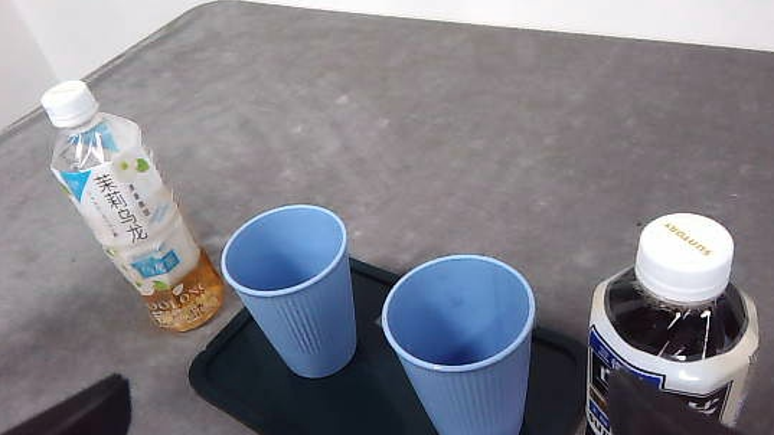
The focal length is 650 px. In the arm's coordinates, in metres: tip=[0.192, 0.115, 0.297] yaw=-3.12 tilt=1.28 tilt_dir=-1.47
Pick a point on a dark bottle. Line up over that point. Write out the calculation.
Dark bottle: at (668, 368)
Where the gripper would land: below the image
Offset right in the image ≈ 0.086 m
Offset up in the image ≈ 0.079 m
Image right, in the arm's axes = (cos(yaw), sin(yaw)) = (cos(-3.12), sin(-3.12)) = (-1.000, -0.022)
Image up, in the arm's axes = (-sin(yaw), cos(yaw)) = (0.022, -1.000)
Move = offset right × image right + offset up × image up = 0.086 × (-1.000, -0.022) + 0.079 × (0.022, -1.000) = (-0.084, -0.081) m
New position = tip + move = (0.192, 0.115) + (-0.084, -0.081) = (0.108, 0.034) m
Distance to move = √((-0.084)² + (-0.081)²) = 0.117 m
Already lined up (within 0.02 m)? 0.117 ≥ 0.02, so no
